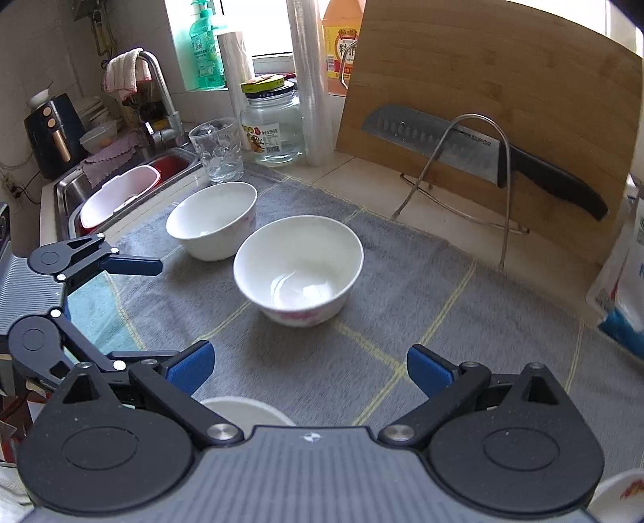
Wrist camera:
Is the separation between point column 290, row 23 and the camera under 58 centimetres?

yes

Is the separation between point column 174, row 42 and the camera under 100 centimetres?

yes

Is the separation between point column 442, row 308 and the camera under 11 centimetres?

no

Is the separation between point column 154, row 155 and the camera under 40 centimetres?

no

Is the separation between point column 467, row 340 and the camera under 40 centimetres?

yes

Is the separation between point column 468, row 287 and the camera under 40 centimetres?

yes

camera to point column 353, row 382 distance pls

Maybe 22.5 centimetres.

